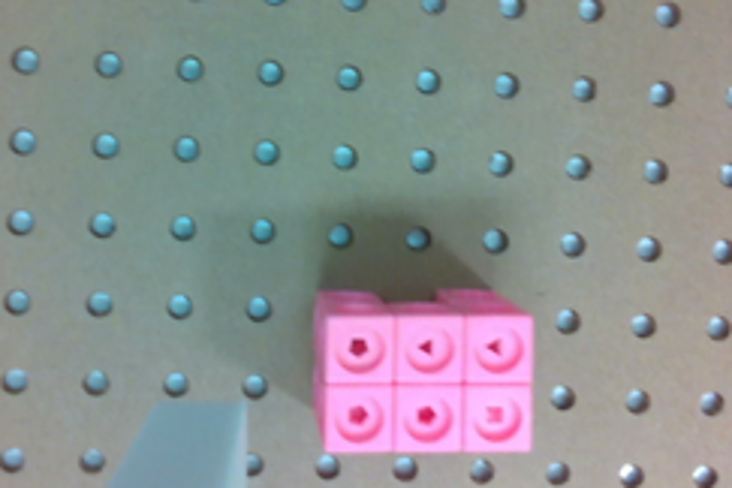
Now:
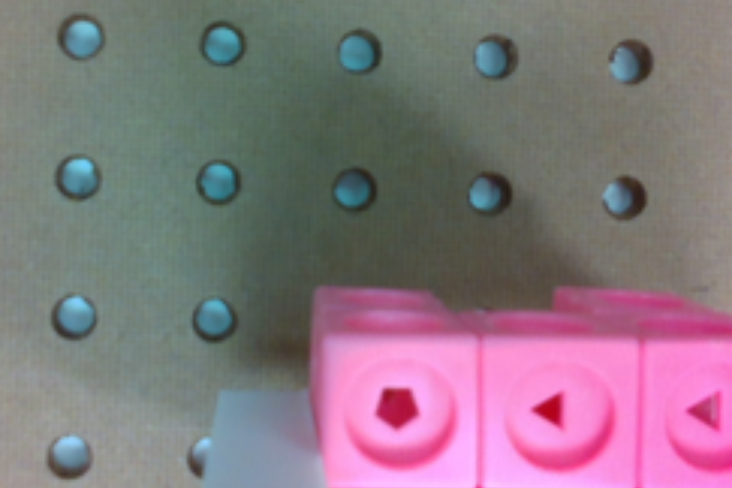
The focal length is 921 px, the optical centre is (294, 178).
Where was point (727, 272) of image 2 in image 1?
[555, 285]
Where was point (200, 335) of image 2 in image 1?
[250, 317]
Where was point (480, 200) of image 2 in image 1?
[413, 241]
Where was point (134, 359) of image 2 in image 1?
[213, 331]
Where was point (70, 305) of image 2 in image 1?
[177, 300]
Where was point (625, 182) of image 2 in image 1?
[497, 232]
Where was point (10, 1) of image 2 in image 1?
[146, 128]
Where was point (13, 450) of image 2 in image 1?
[144, 381]
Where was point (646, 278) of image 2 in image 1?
[508, 288]
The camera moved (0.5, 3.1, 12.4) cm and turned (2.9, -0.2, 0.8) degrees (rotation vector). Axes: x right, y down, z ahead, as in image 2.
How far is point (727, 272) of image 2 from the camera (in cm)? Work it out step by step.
Same point in image 1: (555, 285)
Lens distortion: small
With the camera's turn undone = (555, 285) rotated by (-2.9, 0.2, -0.8) degrees = (562, 329)
Disparity in x = 562 − 727 = -165 px
Pixels from centre = 562 − 294 = 268 px
Depth = (focal length × move right − pixels from centre × move ahead) ÷ disparity = (921 × 0.5 − 268 × 12.4) ÷ (-165) = (460.5 − 3323.2) ÷ (-165) = -2862.7 ÷ (-165) = 17.3 cm
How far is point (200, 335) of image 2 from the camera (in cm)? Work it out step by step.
Same point in image 1: (250, 317)
Lens distortion: small
With the camera's turn undone = (250, 317) rotated by (-2.9, 0.2, -0.8) degrees = (255, 366)
Disparity in x = 255 − 200 = 55 px
Pixels from centre = 255 − 294 = -39 px
Depth = (focal length × move right − pixels from centre × move ahead) ÷ disparity = (921 × 0.5 − (-39) × 12.4) ÷ 55 = (460.5 − (-483.6)) ÷ 55 = 944.1 ÷ 55 = 17.2 cm
